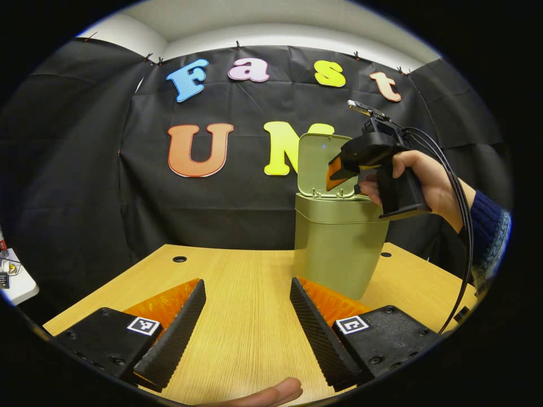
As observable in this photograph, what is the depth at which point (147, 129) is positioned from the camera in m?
0.634

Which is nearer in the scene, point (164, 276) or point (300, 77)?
point (164, 276)

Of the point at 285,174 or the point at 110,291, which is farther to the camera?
the point at 285,174

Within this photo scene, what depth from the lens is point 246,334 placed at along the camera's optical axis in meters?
0.234

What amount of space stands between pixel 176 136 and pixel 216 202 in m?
0.396

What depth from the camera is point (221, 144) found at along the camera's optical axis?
73.1cm

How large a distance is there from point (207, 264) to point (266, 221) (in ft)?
1.106

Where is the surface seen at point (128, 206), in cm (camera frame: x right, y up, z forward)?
(-64.8, -0.9, 63.5)

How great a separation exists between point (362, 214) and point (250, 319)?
30.8cm

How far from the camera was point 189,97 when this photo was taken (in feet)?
2.246

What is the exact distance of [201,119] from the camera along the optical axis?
0.709 m

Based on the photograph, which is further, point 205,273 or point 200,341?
point 205,273

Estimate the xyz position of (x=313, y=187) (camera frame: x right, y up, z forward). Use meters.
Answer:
(0.113, 0.047, 0.477)

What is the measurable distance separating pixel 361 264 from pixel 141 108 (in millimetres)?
1101

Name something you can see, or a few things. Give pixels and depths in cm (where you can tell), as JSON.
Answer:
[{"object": "white side table", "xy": [12, 282]}, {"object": "green desktop bin", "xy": [337, 251], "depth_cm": 31.3}, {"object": "wooden table", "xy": [236, 328], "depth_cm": 24.9}]

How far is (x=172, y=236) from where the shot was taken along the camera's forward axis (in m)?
0.716

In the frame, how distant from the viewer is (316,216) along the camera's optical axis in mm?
309

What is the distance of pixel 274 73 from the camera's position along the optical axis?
746mm
